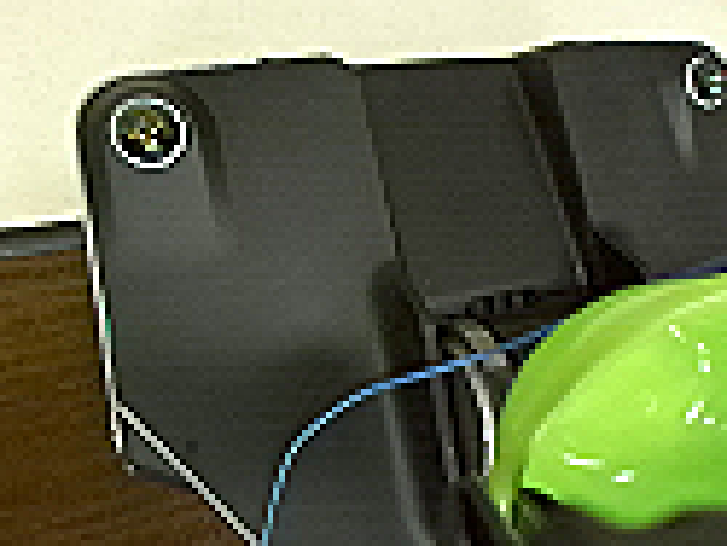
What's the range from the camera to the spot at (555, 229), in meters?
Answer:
approximately 0.501 meters
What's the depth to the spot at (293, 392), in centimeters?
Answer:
approximately 39.4 centimeters
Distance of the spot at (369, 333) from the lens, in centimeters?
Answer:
approximately 40.9 centimeters
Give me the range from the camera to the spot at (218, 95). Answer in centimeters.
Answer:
approximately 42.8 centimeters
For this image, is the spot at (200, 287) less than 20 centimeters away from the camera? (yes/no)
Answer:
no
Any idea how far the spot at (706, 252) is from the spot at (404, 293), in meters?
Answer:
approximately 0.325 meters
